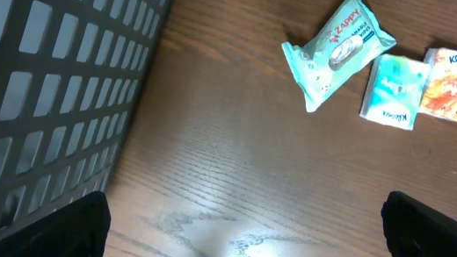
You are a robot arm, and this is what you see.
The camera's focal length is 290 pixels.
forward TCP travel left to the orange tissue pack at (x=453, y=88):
20.6 cm.
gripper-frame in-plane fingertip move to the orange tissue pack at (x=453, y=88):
Right 22.1 cm, then down 4.0 cm.
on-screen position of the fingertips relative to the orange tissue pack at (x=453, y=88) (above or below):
Below.
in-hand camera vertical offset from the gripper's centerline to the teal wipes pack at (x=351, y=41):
Up 0.4 cm.
